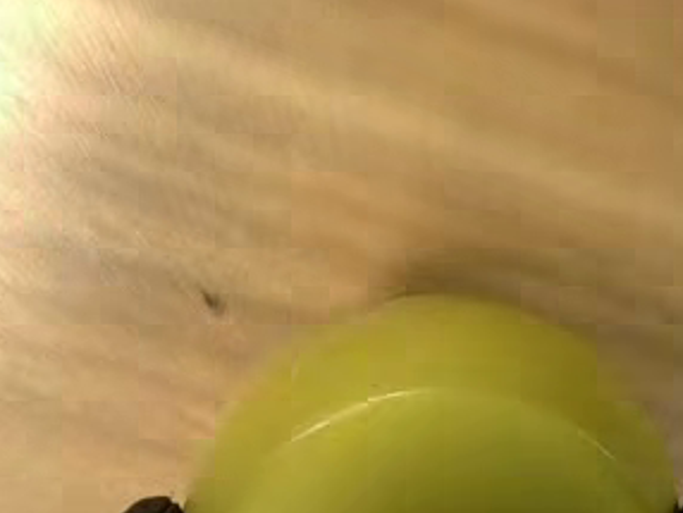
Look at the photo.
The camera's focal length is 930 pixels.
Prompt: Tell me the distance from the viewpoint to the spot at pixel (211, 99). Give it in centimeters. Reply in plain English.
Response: The estimated depth of the spot at pixel (211, 99) from the camera is 11.4cm.

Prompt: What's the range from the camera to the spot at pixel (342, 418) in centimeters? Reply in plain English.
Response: In this image, the depth of the spot at pixel (342, 418) is roughly 8.2cm.

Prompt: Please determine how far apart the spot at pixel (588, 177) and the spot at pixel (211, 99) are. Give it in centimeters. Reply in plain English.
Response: A string stretched from the spot at pixel (588, 177) to the spot at pixel (211, 99) would measure 4.7cm.

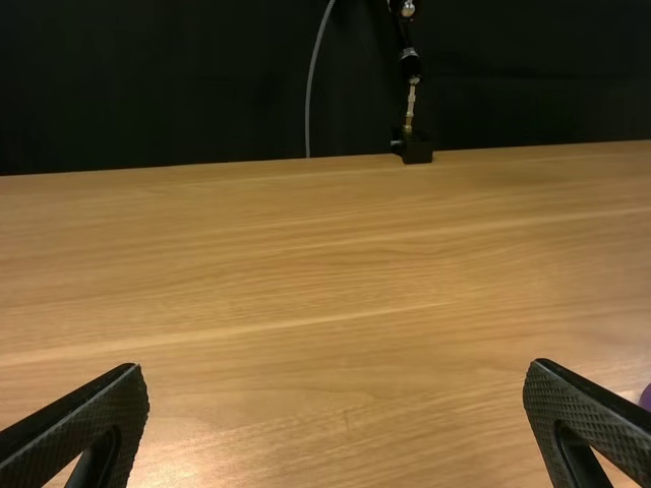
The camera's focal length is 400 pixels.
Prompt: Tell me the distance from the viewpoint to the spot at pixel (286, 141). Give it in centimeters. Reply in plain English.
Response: The estimated depth of the spot at pixel (286, 141) from the camera is 67.0cm.

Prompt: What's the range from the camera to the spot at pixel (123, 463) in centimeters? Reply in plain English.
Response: In this image, the depth of the spot at pixel (123, 463) is roughly 7.2cm.

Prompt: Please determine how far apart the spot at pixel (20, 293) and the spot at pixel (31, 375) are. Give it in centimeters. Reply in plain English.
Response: A string stretched from the spot at pixel (20, 293) to the spot at pixel (31, 375) would measure 10.4cm.

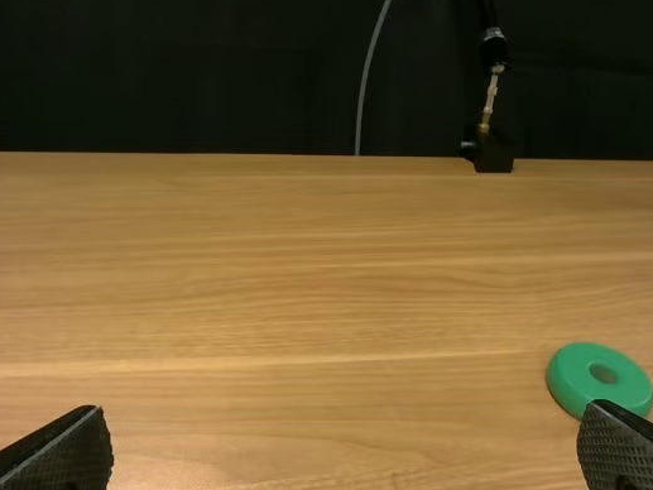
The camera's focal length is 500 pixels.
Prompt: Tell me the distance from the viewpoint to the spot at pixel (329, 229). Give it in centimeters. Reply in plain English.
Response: The estimated depth of the spot at pixel (329, 229) from the camera is 45.3cm.

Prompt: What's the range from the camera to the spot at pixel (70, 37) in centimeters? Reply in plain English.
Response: In this image, the depth of the spot at pixel (70, 37) is roughly 58.6cm.

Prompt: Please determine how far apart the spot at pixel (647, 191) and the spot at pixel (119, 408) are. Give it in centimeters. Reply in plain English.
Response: A string stretched from the spot at pixel (647, 191) to the spot at pixel (119, 408) would measure 59.6cm.

